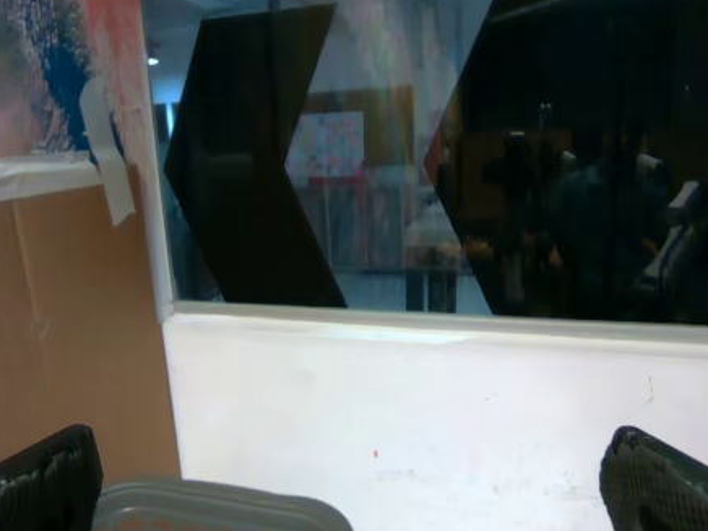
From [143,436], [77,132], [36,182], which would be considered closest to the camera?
[36,182]

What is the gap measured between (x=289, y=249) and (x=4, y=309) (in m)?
0.381

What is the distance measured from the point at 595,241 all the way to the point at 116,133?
0.671 meters

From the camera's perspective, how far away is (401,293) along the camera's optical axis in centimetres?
77.0

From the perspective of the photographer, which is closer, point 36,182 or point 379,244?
point 36,182

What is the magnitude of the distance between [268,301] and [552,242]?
43.2 centimetres

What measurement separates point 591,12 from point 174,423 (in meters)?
0.850

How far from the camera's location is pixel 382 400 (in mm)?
760

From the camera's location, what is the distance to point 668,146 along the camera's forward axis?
633mm

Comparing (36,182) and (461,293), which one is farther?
(461,293)

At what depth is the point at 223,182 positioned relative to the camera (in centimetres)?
82.1

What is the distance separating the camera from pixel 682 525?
0.244ft

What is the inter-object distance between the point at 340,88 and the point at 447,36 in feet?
0.518

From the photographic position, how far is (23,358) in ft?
1.977

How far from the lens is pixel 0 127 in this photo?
0.576m

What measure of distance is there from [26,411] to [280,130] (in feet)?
1.608

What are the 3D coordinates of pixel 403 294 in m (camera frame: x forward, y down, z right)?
(0.770, 0.043, 0.072)

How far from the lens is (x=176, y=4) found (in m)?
0.779

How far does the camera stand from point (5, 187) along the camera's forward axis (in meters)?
0.580

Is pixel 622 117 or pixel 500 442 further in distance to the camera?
pixel 500 442

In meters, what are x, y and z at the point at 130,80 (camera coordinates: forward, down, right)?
(0.773, -0.273, -0.330)

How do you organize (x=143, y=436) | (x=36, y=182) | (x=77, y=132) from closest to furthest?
(x=36, y=182) → (x=77, y=132) → (x=143, y=436)

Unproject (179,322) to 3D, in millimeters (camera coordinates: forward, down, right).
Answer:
(846, 92, -281)
